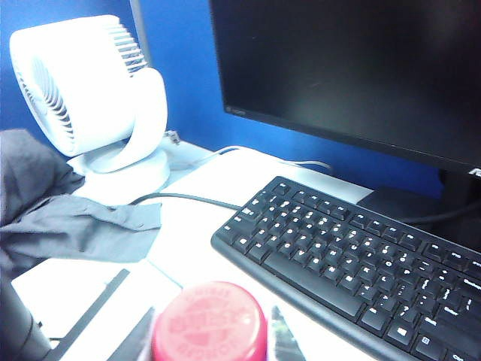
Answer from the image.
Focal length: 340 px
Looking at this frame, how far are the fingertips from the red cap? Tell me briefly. Estimated at 0.1 inches.
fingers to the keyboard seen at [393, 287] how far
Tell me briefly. approx 11.4 inches
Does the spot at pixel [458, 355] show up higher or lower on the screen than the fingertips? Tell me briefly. The spot at pixel [458, 355] is lower in the shot.
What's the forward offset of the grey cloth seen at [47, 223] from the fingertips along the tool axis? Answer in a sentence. I'd say 10.7 inches.
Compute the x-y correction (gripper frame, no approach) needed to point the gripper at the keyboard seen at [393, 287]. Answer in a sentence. The in-plane displacement from the gripper axis to the keyboard seen at [393, 287] amounts to 5.9 inches right and 7.1 inches down.
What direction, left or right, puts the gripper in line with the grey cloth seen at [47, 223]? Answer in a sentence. It's left for the grey cloth seen at [47, 223].
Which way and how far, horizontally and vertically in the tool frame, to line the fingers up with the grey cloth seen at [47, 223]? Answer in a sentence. The gripper should go 9.6 inches left and 7.5 inches down.
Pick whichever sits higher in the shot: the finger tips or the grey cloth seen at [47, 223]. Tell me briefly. In the shot, the grey cloth seen at [47, 223] appears higher than the finger tips.
